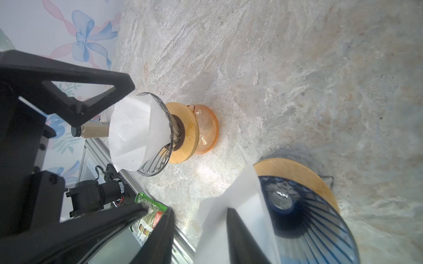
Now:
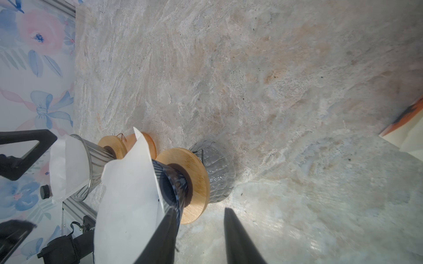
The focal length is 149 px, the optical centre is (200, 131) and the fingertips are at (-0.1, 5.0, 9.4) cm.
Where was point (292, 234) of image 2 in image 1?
out of view
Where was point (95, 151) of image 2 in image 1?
[172, 122]
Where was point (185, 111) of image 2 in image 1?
[275, 102]
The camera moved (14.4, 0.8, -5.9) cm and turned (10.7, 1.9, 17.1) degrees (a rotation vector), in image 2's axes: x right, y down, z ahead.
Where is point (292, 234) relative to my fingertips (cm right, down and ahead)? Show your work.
Same point in image 1: out of view, so can't triangulate
Depth by eye ≈ 23.4 cm
Right of the camera ≈ 14.7 cm
Down from the camera ≈ 15.3 cm
Offset = (right, down, depth) - fingertips = (14.7, 15.3, 23.4) - (-0.1, 5.0, 9.4) = (14.8, 10.3, 14.0) cm
Between the fingers? no
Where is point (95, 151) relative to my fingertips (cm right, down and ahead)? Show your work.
Same point in image 1: (172, 122)
Lens distortion: small
With the camera's turn undone = (172, 122) rotated by (-10.7, -1.9, -17.1) degrees = (169, 159)
Shift in x = 169 - 95 = 74 px
Pixels from centre = 169 - 200 = -31 px
Depth = (focal length * move right - pixels from centre * move ahead) / shift = (149 * 14.4 - (-31) * (-5.9)) / 74 = (2145.6 - 182.9) / 74 = 1962.7 / 74 = 26.5 cm
Right of the camera ≈ -18.6 cm
Down from the camera ≈ 3.2 cm
Offset = (right, down, depth) - fingertips = (-18.6, 3.2, 26.5) - (-0.1, 5.0, 9.4) = (-18.5, -1.8, 17.1) cm
Between the fingers? no
